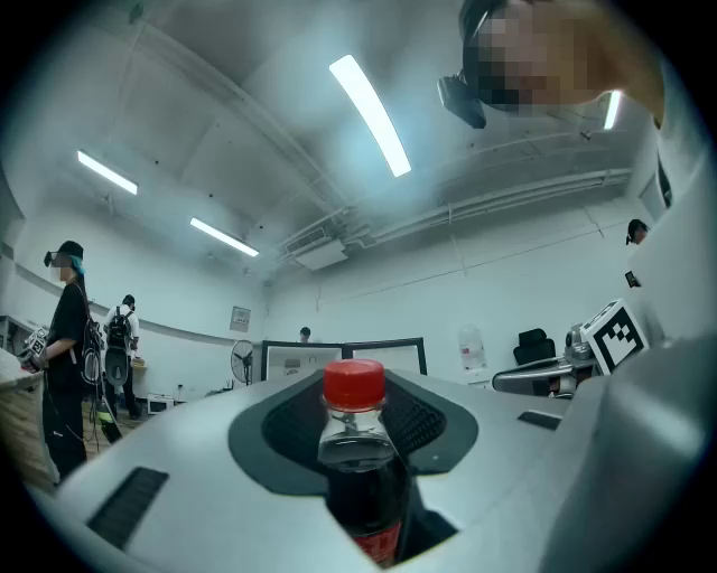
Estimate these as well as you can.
Operator: Estimate the true distance between the point at (408,281) and the point at (252,334). Round it.
Robot: Just about 13 feet.
